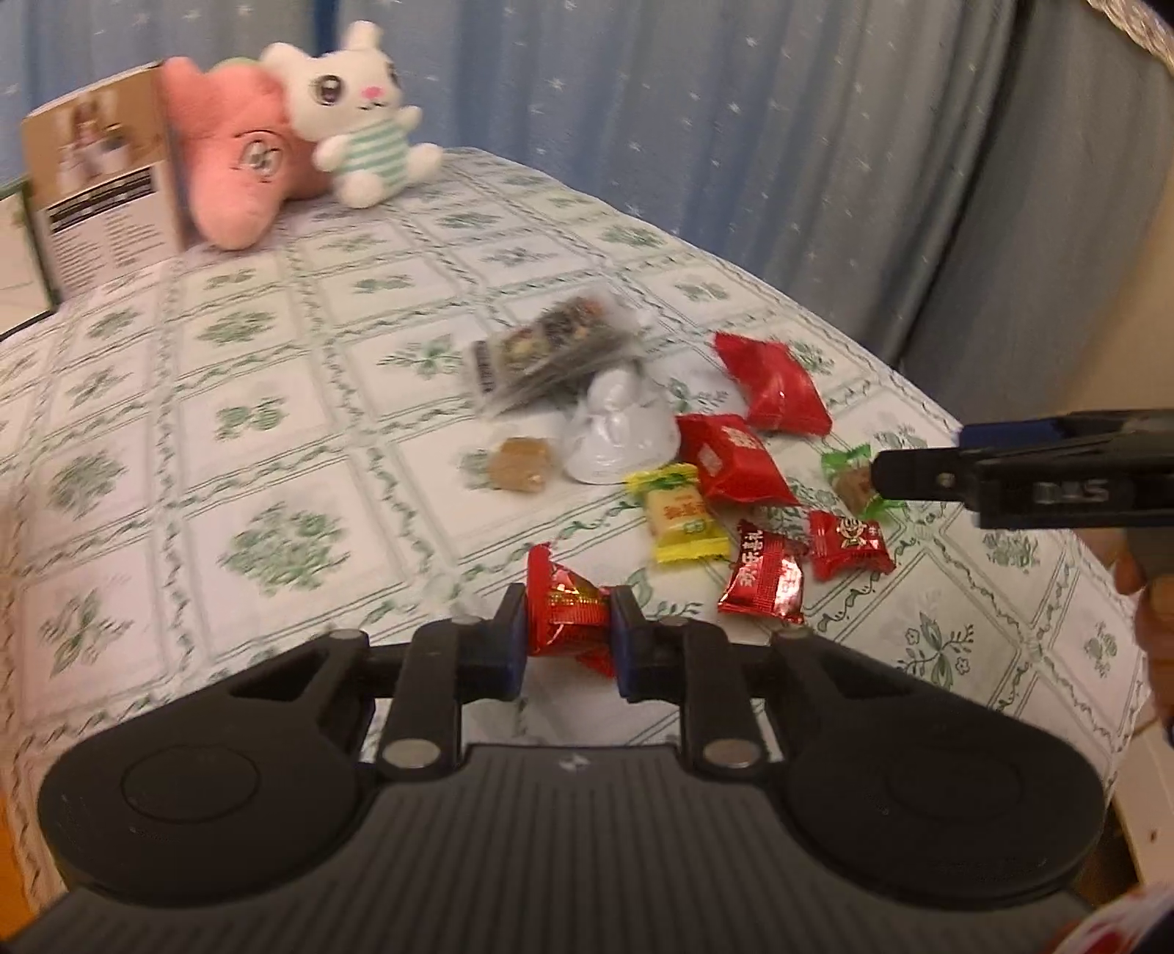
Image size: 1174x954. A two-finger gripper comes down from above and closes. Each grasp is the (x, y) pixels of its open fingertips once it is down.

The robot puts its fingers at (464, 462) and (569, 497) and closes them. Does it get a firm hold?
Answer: Yes

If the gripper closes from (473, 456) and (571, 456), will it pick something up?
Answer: No

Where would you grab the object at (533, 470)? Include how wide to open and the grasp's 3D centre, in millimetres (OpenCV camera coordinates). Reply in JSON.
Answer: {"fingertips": [[457, 444], [594, 489]], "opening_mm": 62, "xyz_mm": [-21, 1, 229]}

